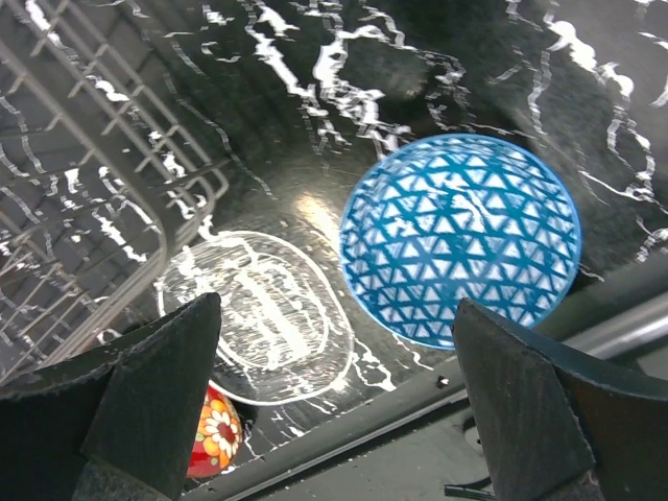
Which is the closer of the two, point 28,483 or the blue patterned bowl at 459,239? -> Point 28,483.
What's the spatial distance between point 443,201 and point 546,194, in millimeters? -> 47 millimeters.
Tell me the distance between the camera and point 25,334. (Unit: millimeters) -> 400 millimeters.
need distance the blue patterned bowl at 459,239 to point 338,408
(Unit: millimeters) -> 210 millimeters.
How far from the camera would you say point 19,168 is, in millimeters? -> 319 millimeters.
